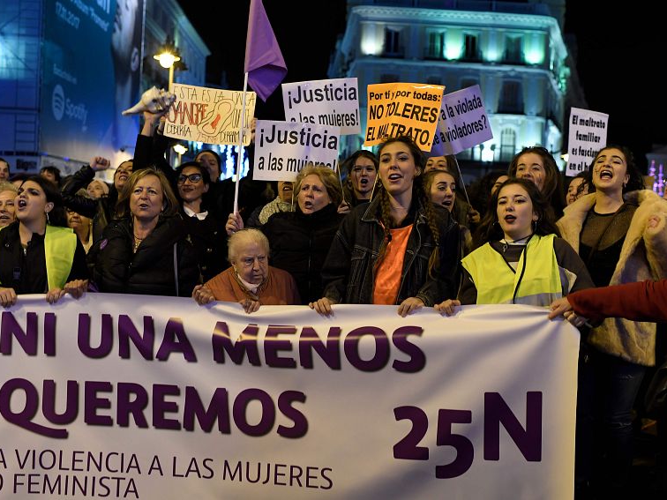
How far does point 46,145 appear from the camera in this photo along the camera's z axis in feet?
82.0

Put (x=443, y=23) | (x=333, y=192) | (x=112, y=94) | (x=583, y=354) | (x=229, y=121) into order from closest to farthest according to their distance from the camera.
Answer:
(x=583, y=354), (x=333, y=192), (x=229, y=121), (x=112, y=94), (x=443, y=23)

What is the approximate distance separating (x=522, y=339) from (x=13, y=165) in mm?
22990

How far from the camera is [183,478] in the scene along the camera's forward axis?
15.0 feet

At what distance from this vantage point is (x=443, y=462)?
451cm

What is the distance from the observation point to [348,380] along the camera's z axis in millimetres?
4649

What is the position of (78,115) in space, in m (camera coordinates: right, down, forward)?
(-7.95, -4.18, 27.39)

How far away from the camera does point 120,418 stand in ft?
15.4

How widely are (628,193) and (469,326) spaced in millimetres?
1645

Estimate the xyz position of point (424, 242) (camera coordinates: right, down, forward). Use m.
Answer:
(0.52, -0.04, 4.99)

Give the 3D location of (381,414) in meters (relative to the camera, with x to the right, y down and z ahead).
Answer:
(0.25, 0.85, 4.59)

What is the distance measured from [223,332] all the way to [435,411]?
1.21 m

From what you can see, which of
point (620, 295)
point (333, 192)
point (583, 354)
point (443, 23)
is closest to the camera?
point (620, 295)

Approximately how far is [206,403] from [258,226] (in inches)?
85.9

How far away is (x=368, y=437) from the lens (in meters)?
4.56

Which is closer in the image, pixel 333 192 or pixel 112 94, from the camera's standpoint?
pixel 333 192

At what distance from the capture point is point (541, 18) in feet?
183

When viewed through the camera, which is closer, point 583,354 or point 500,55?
point 583,354

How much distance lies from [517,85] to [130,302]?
53.1m

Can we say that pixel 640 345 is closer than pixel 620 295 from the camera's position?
No

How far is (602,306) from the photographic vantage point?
426 cm

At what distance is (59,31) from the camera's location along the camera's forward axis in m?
25.8

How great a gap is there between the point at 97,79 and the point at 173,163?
17.1 meters
